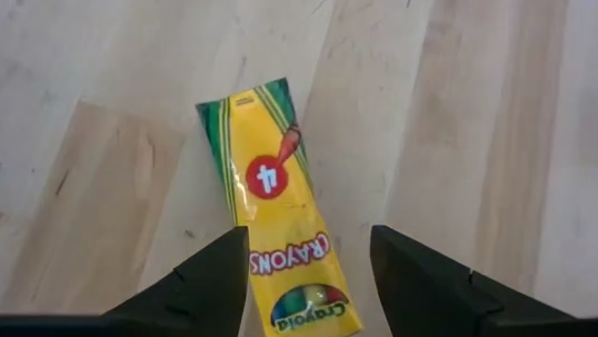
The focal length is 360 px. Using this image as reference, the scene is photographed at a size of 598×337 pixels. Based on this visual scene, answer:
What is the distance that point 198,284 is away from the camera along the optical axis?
66 millimetres

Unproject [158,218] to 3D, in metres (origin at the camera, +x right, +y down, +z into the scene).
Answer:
(-0.054, 0.019, 0.134)

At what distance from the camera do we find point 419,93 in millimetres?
168

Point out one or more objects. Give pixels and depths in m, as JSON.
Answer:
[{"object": "yellow crayon packet", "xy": [281, 221], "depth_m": 0.123}, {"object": "tabletop", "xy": [53, 105], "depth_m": 0.131}]

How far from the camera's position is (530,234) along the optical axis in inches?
6.72

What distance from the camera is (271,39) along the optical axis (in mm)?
155

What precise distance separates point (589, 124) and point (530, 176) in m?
0.046

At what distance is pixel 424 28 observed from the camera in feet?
0.568

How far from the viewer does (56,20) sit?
135 mm

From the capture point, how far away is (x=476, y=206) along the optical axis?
16.6 centimetres

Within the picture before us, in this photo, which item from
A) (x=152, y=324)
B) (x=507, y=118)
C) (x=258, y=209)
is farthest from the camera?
(x=507, y=118)

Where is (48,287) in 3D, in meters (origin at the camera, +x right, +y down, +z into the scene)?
(-0.090, 0.043, 0.122)

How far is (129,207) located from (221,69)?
6.6cm

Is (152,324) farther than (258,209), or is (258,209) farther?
(258,209)

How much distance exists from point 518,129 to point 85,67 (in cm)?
19.4

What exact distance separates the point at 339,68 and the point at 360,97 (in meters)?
0.016

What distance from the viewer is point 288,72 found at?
155 mm

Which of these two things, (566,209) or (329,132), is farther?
(566,209)
